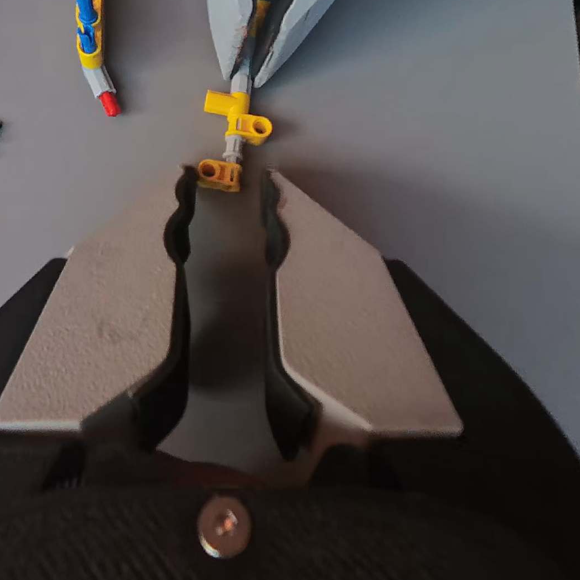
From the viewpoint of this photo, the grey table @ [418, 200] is 0.172 metres away.
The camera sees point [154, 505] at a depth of 0.055 metres.
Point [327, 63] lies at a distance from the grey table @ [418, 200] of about 0.064 metres.
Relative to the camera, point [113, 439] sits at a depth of 0.067 metres.
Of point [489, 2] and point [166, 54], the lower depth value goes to point [166, 54].
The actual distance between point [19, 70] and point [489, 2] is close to 0.197 metres.
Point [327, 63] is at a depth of 0.167 metres.
